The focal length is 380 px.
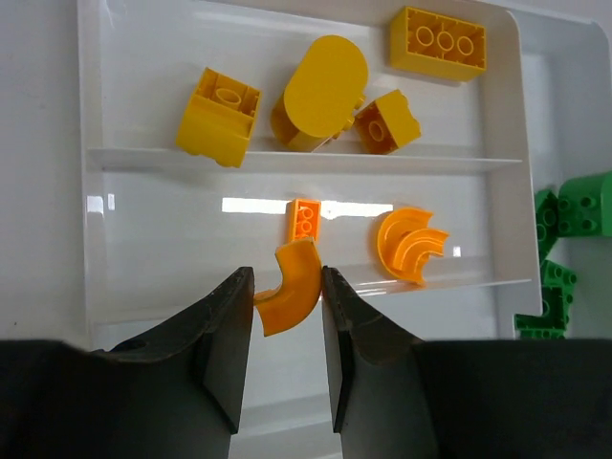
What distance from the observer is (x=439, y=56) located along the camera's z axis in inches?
9.70

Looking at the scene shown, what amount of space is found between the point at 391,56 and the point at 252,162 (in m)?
0.12

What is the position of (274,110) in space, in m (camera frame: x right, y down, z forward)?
(-0.020, -0.074, 0.222)

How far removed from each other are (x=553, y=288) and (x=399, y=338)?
233 mm

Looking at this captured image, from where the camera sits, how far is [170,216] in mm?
207

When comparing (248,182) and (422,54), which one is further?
(422,54)

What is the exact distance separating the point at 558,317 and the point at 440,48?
199 mm

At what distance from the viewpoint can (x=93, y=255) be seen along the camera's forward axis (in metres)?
0.17

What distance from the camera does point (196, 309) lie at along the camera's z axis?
0.326ft

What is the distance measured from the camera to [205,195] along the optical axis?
0.700ft

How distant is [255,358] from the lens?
0.22 m

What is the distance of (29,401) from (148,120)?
0.650ft

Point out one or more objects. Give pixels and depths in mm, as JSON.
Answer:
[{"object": "small flat orange two-stud plate", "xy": [304, 219], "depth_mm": 223}, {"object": "curved orange plastic quarter-arch", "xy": [290, 299], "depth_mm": 148}, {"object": "yellow six-stud brick", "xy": [445, 44], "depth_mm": 249}, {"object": "rounded yellow block", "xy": [320, 93], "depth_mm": 204}, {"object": "shallow white plastic tray", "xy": [91, 191], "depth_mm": 173}, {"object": "small amber brick", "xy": [386, 121], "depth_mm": 216}]

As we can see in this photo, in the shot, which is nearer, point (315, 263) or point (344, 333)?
point (344, 333)

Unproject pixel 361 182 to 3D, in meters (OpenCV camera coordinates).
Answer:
(0.035, -0.035, 0.245)

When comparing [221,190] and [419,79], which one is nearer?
[221,190]

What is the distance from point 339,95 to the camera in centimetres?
20.7

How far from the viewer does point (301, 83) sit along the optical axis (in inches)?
7.92
